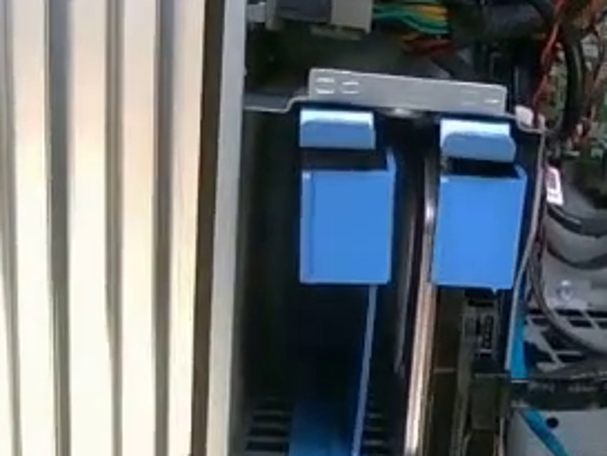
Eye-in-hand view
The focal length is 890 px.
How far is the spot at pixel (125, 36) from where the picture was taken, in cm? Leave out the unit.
34.8
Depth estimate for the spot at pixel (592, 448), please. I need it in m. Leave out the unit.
0.266
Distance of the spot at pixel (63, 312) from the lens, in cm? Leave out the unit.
36.7
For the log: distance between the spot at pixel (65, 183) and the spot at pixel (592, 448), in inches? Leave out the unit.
8.6
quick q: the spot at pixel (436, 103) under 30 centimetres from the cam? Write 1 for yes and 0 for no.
1
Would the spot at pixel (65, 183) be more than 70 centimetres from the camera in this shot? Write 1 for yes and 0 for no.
0
